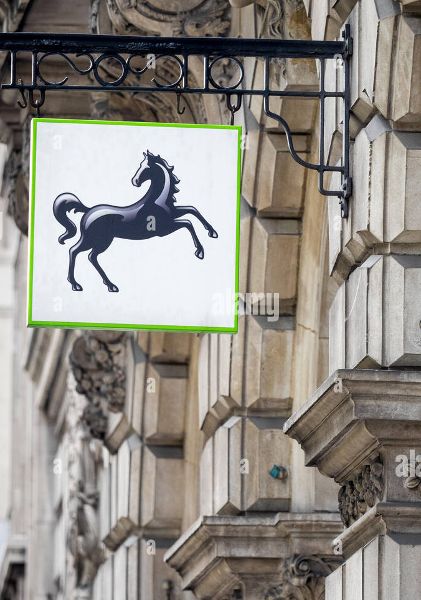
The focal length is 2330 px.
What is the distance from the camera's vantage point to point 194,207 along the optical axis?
46.3 feet

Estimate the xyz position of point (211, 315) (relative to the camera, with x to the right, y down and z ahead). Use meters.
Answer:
(0.01, 0.09, 14.06)

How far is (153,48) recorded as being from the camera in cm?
1401

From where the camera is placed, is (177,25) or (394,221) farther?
(177,25)

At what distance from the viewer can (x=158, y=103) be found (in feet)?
65.5

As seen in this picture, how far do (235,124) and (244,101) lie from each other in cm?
23

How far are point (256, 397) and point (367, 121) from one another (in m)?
3.97

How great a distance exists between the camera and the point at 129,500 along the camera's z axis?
21.7 m

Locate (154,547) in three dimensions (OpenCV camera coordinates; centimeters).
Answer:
(-52, 227, 2137)

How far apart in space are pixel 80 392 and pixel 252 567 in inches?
234

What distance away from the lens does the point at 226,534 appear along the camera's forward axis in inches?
680

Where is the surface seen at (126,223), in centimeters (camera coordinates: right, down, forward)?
(-51, -46, 1414)

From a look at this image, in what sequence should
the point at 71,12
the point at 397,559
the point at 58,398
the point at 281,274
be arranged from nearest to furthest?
the point at 397,559 → the point at 281,274 → the point at 71,12 → the point at 58,398

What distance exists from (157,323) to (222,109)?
15.7 feet

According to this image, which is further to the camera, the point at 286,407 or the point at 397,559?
the point at 286,407

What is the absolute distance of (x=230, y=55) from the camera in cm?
1404

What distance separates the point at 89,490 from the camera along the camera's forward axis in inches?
967

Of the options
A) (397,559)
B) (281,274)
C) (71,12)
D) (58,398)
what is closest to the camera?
(397,559)

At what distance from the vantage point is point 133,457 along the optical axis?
71.0 ft

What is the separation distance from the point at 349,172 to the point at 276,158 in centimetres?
296

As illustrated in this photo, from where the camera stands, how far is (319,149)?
50.3 feet

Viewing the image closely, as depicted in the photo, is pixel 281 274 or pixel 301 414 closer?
pixel 301 414

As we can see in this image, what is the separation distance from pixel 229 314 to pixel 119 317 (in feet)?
2.16
